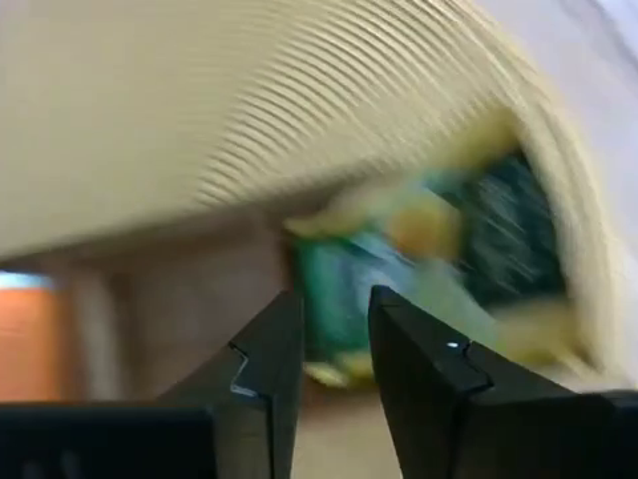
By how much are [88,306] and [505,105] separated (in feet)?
0.698

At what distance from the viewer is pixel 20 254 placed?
0.708 feet

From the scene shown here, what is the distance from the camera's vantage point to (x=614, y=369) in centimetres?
18.3

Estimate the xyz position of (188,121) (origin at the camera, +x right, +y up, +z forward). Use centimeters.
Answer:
(-6.8, 6.1, 22.2)

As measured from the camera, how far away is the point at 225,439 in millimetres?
39

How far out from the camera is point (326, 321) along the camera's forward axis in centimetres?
16.9

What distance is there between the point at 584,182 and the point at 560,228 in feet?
0.080

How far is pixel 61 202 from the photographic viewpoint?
0.722 feet

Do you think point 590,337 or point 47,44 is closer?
point 590,337

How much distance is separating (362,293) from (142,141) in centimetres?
14.1

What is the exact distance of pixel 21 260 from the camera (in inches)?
8.48

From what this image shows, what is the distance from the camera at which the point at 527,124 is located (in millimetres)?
206

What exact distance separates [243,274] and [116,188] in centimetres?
8.5

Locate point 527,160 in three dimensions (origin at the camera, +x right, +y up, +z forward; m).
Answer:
(0.096, 0.036, 0.203)

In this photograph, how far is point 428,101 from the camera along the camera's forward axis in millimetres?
214

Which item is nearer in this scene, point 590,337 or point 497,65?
point 590,337

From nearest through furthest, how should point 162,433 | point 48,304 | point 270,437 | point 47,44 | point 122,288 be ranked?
point 162,433 → point 270,437 → point 48,304 → point 122,288 → point 47,44

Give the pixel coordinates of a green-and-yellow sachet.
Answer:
[437, 272]

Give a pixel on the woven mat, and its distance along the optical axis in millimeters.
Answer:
(318, 133), 217 millimeters
